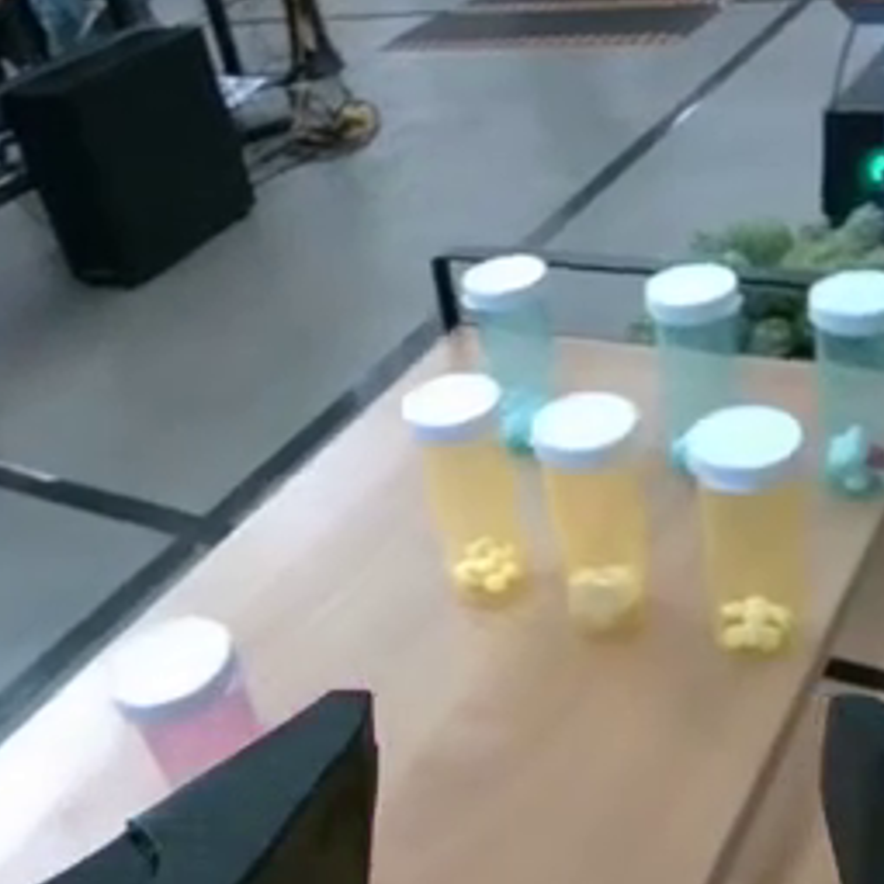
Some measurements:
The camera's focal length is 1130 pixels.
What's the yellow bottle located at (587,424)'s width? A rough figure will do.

It measures about 2 cm.

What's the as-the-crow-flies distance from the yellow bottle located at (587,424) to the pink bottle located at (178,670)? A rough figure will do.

It's about 11 cm.

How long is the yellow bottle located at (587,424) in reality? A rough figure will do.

Maybe 6 cm.

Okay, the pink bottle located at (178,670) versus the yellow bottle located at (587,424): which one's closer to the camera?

The pink bottle, by the look of it.

